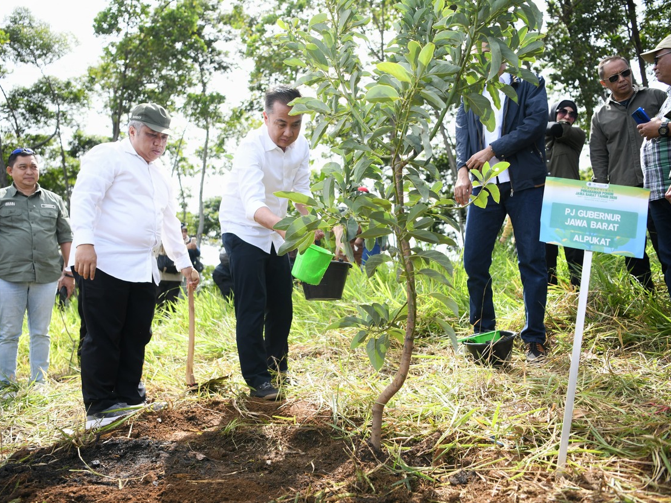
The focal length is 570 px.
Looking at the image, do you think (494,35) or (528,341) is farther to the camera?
(528,341)

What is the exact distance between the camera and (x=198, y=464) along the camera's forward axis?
2396mm

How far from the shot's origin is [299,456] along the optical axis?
2436mm

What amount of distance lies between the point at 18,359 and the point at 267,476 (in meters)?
4.72

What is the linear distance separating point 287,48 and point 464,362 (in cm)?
204

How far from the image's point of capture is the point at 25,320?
25.2 feet

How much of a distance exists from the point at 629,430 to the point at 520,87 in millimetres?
2143

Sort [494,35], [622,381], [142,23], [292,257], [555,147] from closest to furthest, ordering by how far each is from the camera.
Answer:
[494,35], [622,381], [555,147], [292,257], [142,23]

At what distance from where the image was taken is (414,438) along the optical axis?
2.46m

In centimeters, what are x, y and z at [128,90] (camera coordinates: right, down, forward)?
(-648, -504, 1778)

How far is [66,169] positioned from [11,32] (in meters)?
4.48

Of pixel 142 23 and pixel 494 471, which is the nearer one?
pixel 494 471

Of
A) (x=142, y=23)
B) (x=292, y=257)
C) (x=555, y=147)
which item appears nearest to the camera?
(x=555, y=147)

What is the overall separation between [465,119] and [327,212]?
1974 millimetres

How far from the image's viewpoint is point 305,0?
14277 millimetres

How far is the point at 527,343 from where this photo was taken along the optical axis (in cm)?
341

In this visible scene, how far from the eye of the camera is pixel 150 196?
126 inches

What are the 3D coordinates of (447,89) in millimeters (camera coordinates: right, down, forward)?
(426, -613, 2157)

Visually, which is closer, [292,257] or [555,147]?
[555,147]

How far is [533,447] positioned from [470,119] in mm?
2086

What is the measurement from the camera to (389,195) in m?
2.18

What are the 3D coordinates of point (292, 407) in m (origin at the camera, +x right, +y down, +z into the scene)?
(-0.23, 0.83, 3.00)

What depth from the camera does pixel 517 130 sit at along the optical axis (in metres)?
3.36
